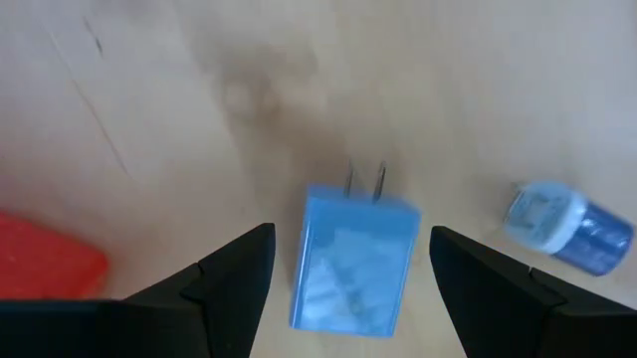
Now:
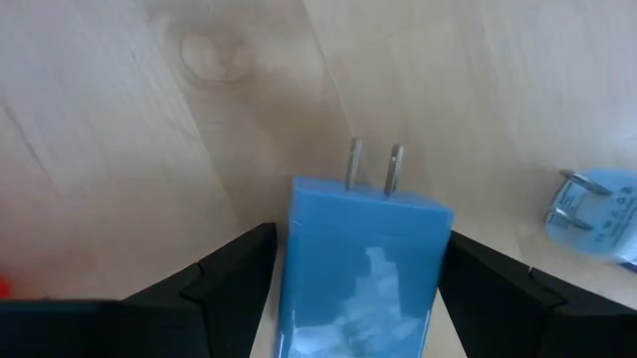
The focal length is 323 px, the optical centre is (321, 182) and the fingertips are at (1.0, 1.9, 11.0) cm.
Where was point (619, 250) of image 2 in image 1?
[547, 243]
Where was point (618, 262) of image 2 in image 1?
[549, 252]
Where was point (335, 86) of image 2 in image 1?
[337, 117]
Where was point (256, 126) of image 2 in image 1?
[277, 146]
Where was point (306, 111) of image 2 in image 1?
[314, 136]
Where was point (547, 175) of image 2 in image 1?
[505, 185]
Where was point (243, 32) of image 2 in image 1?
[268, 78]
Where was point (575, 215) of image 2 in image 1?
[525, 216]
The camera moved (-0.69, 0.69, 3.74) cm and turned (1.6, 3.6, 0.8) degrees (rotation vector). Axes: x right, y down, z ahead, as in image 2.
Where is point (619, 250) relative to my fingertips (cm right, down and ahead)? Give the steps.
Match in image 1: (547, 243)
Lens distortion: small
Corrected for the turn = (547, 243) rotated by (-1.6, -3.6, -0.8) degrees = (520, 247)
Disparity in x = 520 - 619 = -99 px
Pixels from centre = 520 - 321 = 199 px
Depth = (focal length · move right - pixels from centre · move ahead) / disparity = (323 · (-0.69) - 199 · 3.74) / (-99) = (-222.87 - 744.26) / (-99) = -967.13 / (-99) = 9.8 cm
Right of the camera = (x - centre x) · depth / focal length = (619 - 321) · 9.8 / 323 = 9.0 cm
Down from the camera = (y - centre y) · depth / focal length = (250 - 182) · 9.8 / 323 = 2.1 cm
Offset = (right, down, depth) - fingertips = (9.0, 2.1, 9.8) - (1.0, 1.9, 11.0) = (8.0, 0.2, -1.2) cm
Would closing now pinch that exact spot? no
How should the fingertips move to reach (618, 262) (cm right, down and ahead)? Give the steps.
Match in image 1: (549, 252)
Lens distortion: small
Corrected for the turn = (549, 252) rotated by (-1.6, -3.6, -0.8) degrees = (522, 255)
Disparity in x = 522 - 618 = -96 px
Pixels from centre = 522 - 321 = 201 px
Depth = (focal length · move right - pixels from centre · move ahead) / disparity = (323 · (-0.69) - 201 · 3.74) / (-96) = (-222.87 - 751.74) / (-96) = -974.61 / (-96) = 10.2 cm
Right of the camera = (x - centre x) · depth / focal length = (618 - 321) · 10.2 / 323 = 9.4 cm
Down from the camera = (y - centre y) · depth / focal length = (262 - 182) · 10.2 / 323 = 2.5 cm
Offset = (right, down, depth) - fingertips = (9.4, 2.5, 10.2) - (1.0, 1.9, 11.0) = (8.4, 0.6, -0.8) cm
Would closing now pinch that exact spot? no
